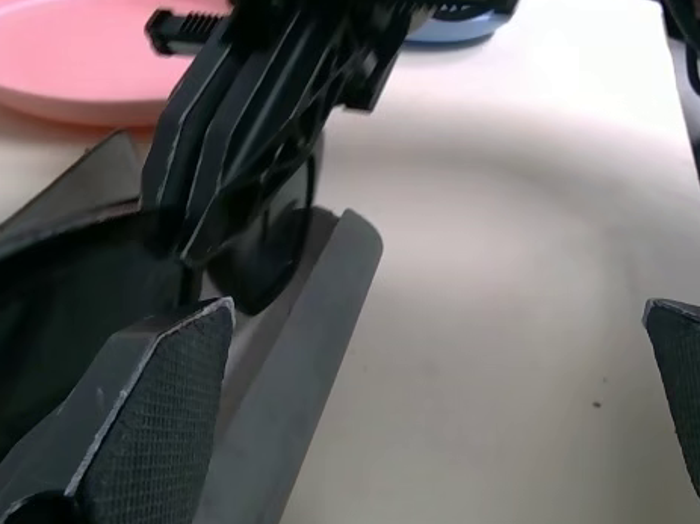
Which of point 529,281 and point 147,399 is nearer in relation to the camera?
point 147,399

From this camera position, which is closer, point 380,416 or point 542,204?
point 380,416

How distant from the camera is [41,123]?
0.319 metres

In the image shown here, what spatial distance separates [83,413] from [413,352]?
0.574ft

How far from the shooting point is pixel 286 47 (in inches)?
5.87

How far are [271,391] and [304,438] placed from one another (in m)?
0.018

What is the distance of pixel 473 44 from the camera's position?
1.584 feet

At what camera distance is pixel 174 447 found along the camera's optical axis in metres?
0.077

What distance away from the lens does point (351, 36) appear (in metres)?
0.161

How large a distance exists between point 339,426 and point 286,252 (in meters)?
0.062

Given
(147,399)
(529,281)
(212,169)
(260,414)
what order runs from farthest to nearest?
1. (529,281)
2. (260,414)
3. (212,169)
4. (147,399)

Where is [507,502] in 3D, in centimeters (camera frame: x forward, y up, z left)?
(18.8, -7.8, -5.1)

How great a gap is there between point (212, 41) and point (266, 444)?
11.5cm

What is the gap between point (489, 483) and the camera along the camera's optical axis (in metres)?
0.193

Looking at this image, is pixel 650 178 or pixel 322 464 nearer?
pixel 322 464

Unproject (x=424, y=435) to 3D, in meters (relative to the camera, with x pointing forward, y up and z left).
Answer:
(0.204, -0.060, -0.026)

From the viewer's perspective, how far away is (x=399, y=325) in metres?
0.240

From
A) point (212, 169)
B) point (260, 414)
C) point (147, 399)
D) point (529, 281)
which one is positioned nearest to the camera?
point (147, 399)

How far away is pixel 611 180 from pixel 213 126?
286mm

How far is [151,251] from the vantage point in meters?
0.129

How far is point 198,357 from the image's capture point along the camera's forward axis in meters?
0.089

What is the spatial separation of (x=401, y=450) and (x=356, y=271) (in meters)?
0.078

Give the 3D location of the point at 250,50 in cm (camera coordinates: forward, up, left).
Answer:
(15.5, 5.5, 2.6)
